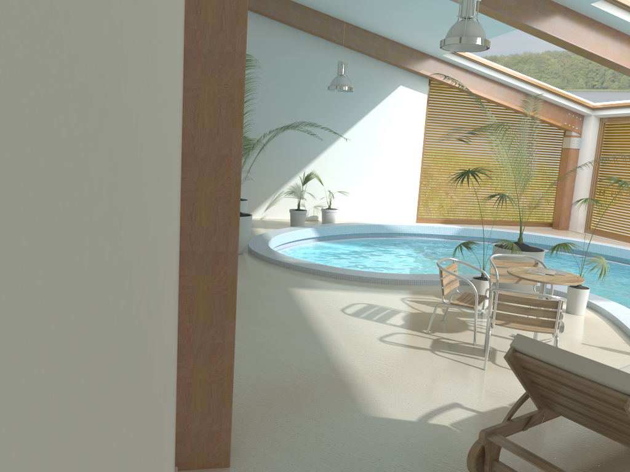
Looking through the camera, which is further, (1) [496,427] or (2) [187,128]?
(1) [496,427]

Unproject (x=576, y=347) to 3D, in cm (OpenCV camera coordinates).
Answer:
(259, 111, 542)

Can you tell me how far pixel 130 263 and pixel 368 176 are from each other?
13.3 m

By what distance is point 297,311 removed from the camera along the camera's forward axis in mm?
6025

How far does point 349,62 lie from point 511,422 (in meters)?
11.3

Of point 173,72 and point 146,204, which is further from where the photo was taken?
point 173,72

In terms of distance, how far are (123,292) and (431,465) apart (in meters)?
3.08

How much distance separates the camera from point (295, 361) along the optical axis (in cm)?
464

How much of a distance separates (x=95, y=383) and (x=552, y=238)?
44.7ft

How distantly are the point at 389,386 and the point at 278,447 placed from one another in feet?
4.13

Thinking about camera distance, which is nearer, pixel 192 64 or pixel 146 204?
pixel 146 204

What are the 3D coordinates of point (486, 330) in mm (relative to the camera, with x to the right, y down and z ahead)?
(1608, 883, 5102)

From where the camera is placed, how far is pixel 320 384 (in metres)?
4.21

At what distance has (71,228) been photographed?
0.31 metres

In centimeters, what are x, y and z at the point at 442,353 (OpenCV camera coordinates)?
(118, 108, 504)

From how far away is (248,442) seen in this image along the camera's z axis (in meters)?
3.33

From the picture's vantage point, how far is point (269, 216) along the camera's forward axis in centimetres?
1334

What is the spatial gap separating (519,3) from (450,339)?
5.60 m

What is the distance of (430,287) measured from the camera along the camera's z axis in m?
7.52

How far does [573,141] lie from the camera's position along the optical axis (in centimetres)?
1437

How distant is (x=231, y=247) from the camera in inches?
112

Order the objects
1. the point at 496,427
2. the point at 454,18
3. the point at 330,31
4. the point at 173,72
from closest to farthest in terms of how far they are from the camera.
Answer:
1. the point at 173,72
2. the point at 496,427
3. the point at 454,18
4. the point at 330,31

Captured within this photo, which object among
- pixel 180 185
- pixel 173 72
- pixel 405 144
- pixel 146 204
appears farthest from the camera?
pixel 405 144
